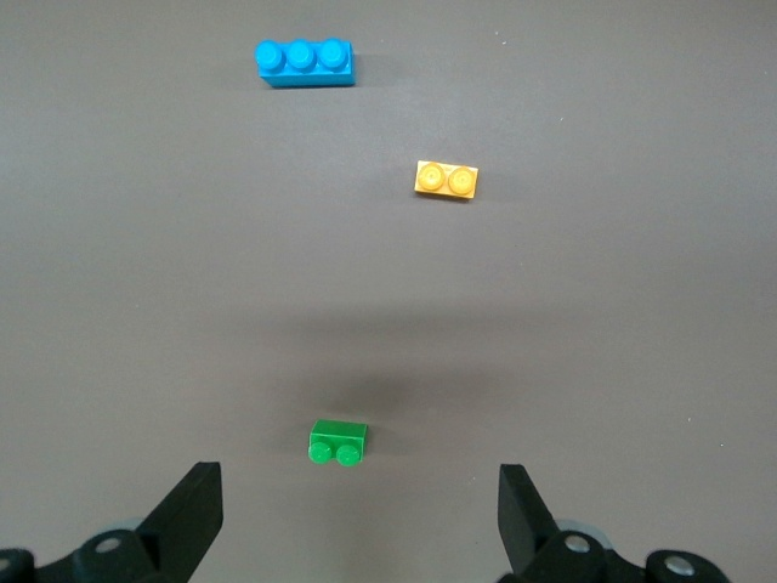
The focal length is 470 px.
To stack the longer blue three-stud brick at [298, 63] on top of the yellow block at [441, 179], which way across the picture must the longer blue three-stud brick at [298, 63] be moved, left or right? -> right
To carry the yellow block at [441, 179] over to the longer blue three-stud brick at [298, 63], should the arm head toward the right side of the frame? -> no
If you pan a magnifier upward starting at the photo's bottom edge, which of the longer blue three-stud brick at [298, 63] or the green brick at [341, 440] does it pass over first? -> the green brick
